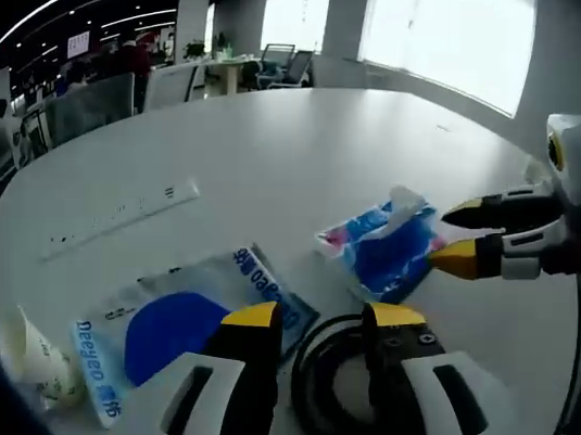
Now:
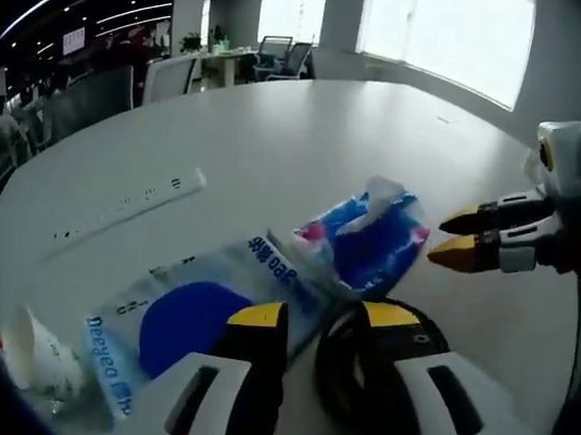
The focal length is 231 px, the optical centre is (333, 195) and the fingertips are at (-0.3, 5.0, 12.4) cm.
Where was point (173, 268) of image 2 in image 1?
[159, 277]
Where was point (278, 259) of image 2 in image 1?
[261, 272]
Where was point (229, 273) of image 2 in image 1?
[213, 285]
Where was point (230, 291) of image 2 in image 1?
[213, 302]
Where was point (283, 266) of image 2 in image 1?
[265, 279]
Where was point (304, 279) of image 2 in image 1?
[287, 292]
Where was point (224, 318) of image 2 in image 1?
[209, 325]
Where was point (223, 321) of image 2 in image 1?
[207, 329]
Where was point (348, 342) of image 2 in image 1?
[328, 357]
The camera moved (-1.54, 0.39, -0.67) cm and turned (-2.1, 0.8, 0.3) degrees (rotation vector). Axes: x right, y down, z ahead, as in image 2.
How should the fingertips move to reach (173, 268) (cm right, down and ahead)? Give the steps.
Match in image 1: (159, 277)
Lens distortion: too large to triangulate
Estimated depth ≈ 16.5 cm
Right of the camera ≈ -14.5 cm
Down from the camera ≈ 6.6 cm
Offset = (right, down, depth) - fingertips = (-14.5, 6.6, 16.5) - (-0.3, 5.0, 12.4) = (-14.2, 1.6, 4.1) cm
Between the fingers? no
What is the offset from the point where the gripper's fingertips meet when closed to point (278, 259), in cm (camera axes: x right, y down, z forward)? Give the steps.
Match in image 1: (261, 272)
Lens distortion: too large to triangulate
Estimated depth ≈ 19.5 cm
Right of the camera ≈ -4.8 cm
Down from the camera ≈ 5.7 cm
Offset = (right, down, depth) - fingertips = (-4.8, 5.7, 19.5) - (-0.3, 5.0, 12.4) = (-4.5, 0.7, 7.1) cm
Between the fingers? no
